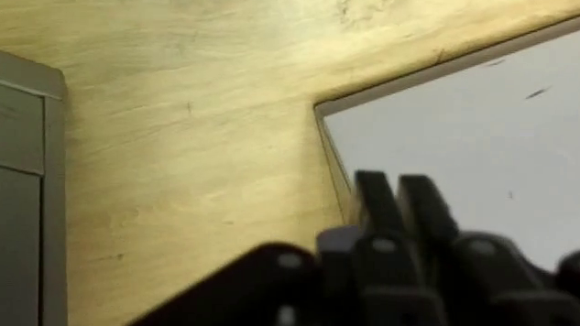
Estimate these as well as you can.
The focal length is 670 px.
[request] Estimate the true distance between the spot at pixel column 70, row 51 and the spot at pixel column 363, row 40. Round it. Use a full sentence.
[reply] The spot at pixel column 70, row 51 and the spot at pixel column 363, row 40 sit about 25 cm from each other.
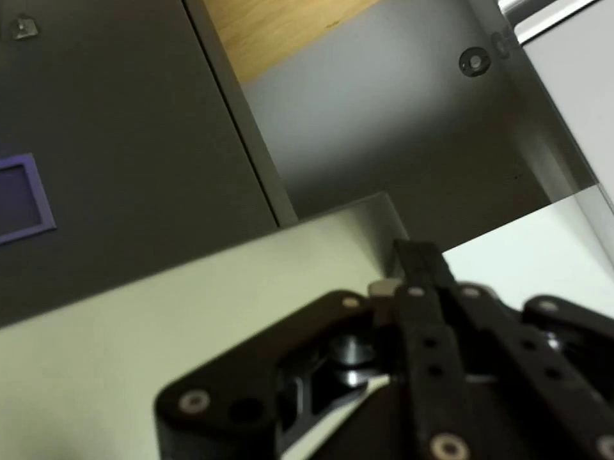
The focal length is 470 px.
[request] Estimate the true distance between the spot at pixel column 290, row 322 and the spot at pixel column 589, row 82. Round it. Use a full sentence.
[reply] The spot at pixel column 290, row 322 and the spot at pixel column 589, row 82 sit about 75 cm from each other.
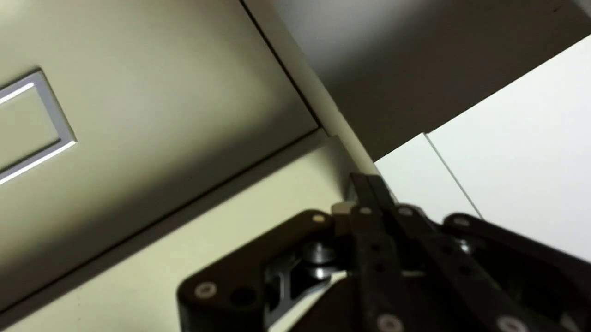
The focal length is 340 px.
[request] Estimate the true distance between the spot at pixel column 346, row 305 and the spot at pixel column 459, row 269. Round it. Use a full sentence.
[reply] The spot at pixel column 346, row 305 and the spot at pixel column 459, row 269 sit about 3 cm from each other.
